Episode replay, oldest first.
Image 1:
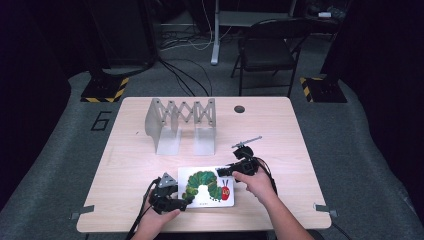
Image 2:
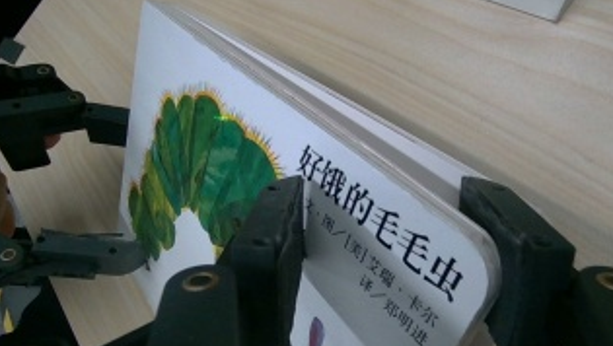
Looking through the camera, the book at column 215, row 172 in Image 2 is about 16.6 cm away.
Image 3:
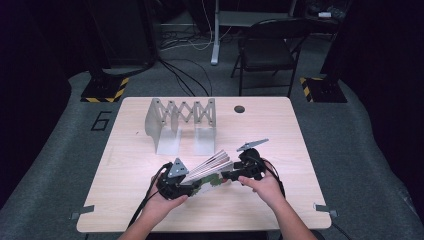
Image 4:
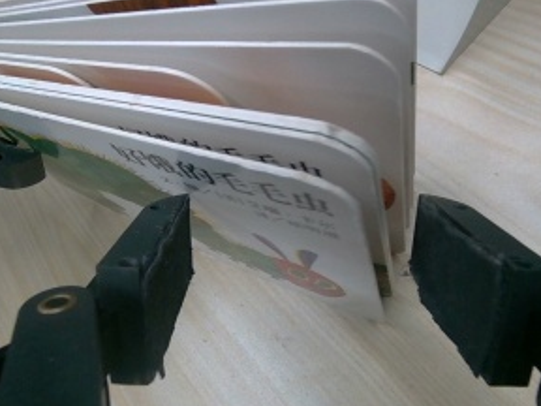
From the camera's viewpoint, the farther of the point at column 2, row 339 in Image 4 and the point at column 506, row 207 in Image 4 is the point at column 2, row 339 in Image 4.
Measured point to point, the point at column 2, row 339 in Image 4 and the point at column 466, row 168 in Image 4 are 26.7 cm apart.
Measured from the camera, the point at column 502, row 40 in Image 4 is 20.5 cm away.
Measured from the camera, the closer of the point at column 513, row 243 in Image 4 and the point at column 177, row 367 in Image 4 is the point at column 513, row 243 in Image 4.
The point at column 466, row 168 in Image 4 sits 18.8 cm from the camera.
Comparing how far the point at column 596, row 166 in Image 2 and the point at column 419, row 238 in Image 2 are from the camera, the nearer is the point at column 419, row 238 in Image 2.
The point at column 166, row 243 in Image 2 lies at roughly 20.2 cm from the camera.
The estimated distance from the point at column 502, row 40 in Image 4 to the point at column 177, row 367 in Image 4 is 22.9 cm.
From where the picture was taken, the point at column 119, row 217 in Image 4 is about 24.0 cm away.
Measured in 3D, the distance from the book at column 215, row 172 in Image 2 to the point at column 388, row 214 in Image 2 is 9.4 cm.
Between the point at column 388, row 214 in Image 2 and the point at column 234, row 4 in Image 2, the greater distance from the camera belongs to the point at column 234, row 4 in Image 2.
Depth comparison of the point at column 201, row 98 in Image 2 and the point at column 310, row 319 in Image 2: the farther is the point at column 201, row 98 in Image 2.
